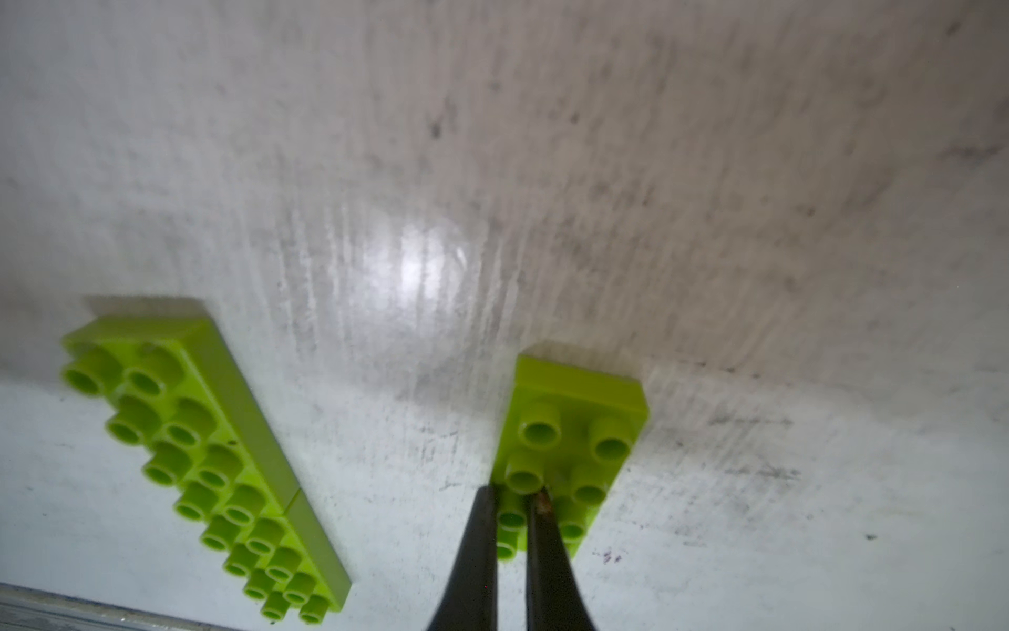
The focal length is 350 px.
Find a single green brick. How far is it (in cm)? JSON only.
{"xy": [577, 415], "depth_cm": 8.1}
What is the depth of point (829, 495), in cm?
10.7
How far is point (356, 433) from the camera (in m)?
0.105
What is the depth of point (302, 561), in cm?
12.4
